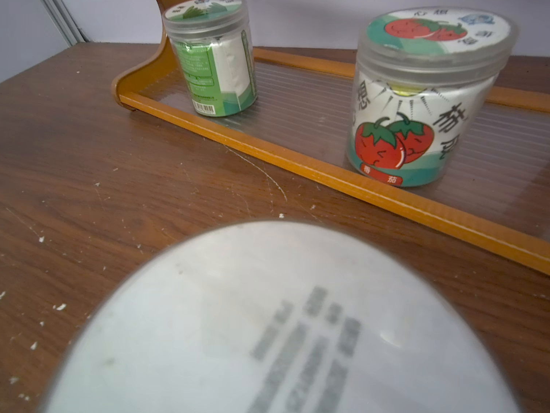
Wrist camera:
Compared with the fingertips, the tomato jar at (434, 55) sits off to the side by 0.090 meters to the right.
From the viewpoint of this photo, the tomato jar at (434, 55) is 0.131 meters away.
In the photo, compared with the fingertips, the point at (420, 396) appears lower.
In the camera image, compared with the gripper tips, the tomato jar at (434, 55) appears higher.
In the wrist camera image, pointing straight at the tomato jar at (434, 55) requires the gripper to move up.
